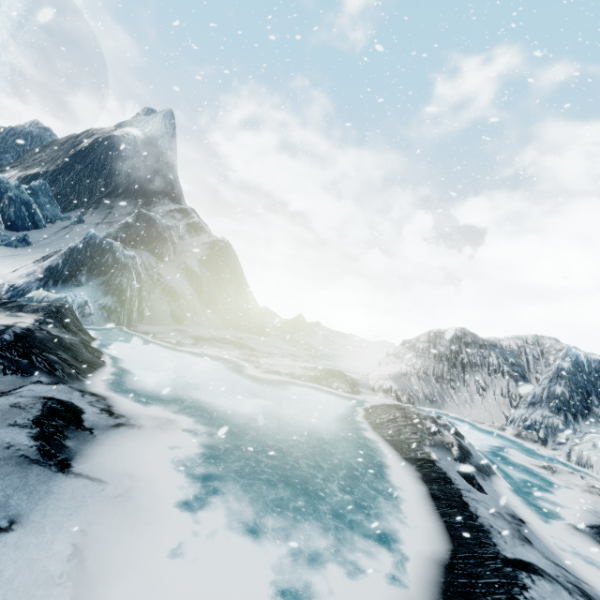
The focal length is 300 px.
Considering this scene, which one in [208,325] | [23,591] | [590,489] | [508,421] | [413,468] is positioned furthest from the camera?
[208,325]

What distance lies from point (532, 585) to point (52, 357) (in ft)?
36.6

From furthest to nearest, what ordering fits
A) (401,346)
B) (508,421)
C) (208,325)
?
(208,325)
(401,346)
(508,421)

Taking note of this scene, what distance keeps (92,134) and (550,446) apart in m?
60.5

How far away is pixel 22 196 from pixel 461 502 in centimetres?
4205

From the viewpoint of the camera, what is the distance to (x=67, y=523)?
12.1 feet

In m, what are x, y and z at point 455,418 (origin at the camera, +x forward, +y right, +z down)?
(15.70, 8.12, 6.21)

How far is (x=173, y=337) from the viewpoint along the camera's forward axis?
19.2m

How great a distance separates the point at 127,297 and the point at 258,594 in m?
21.5

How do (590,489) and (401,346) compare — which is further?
(401,346)

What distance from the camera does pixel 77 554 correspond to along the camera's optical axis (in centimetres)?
338

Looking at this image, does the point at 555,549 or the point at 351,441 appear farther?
the point at 351,441

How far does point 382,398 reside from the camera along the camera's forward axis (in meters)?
15.9

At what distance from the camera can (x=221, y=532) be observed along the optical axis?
439 cm

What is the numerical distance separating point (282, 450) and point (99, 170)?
4665 centimetres

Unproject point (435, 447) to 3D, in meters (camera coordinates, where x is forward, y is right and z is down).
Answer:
(8.84, 3.99, 4.35)

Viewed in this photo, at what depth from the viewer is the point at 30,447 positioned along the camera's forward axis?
4645 millimetres

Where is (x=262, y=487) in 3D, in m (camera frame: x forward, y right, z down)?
(5.87, -0.74, 3.66)

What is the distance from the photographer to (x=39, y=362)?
791 centimetres

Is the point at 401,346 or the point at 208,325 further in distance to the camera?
the point at 208,325

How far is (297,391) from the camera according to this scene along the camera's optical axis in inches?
559

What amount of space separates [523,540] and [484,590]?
213 cm

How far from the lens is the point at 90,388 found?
26.5ft
